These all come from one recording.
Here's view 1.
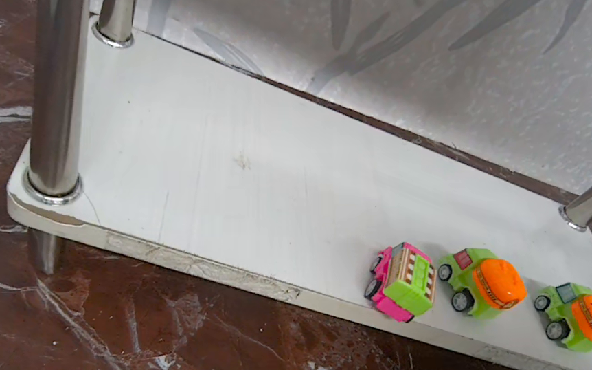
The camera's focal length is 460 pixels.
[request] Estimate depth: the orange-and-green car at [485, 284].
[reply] around 31.5 cm
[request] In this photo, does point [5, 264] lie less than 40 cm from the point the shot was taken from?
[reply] yes
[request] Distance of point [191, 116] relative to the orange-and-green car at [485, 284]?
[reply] around 22.3 cm
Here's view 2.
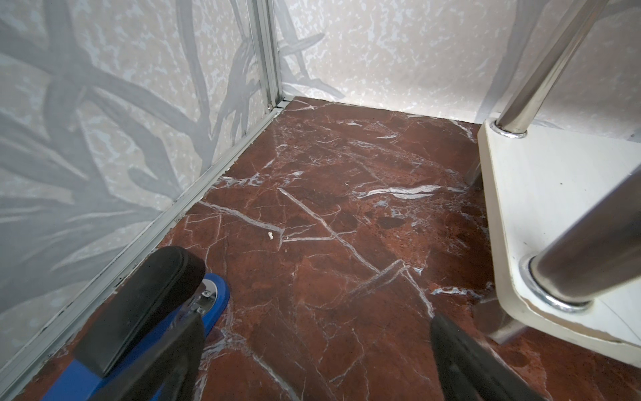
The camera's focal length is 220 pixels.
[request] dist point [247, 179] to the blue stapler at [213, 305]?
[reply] around 14.5 cm
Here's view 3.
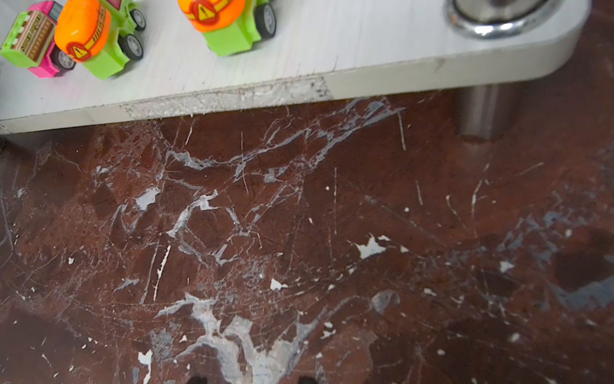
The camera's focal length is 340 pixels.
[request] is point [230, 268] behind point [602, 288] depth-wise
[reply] yes
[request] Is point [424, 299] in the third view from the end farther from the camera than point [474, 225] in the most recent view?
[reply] yes
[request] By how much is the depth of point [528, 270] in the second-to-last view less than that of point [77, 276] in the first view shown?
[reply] 15.8 cm
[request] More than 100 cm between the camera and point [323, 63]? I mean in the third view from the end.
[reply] no
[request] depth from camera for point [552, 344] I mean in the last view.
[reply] around 14.0 cm
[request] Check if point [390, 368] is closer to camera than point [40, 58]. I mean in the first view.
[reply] no
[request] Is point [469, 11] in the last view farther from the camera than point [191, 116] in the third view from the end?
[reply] no
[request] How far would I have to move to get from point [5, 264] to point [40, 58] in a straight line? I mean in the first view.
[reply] around 13.7 cm
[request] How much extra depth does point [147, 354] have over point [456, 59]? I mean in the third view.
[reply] around 6.6 cm
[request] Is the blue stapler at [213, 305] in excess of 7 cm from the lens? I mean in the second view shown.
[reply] yes
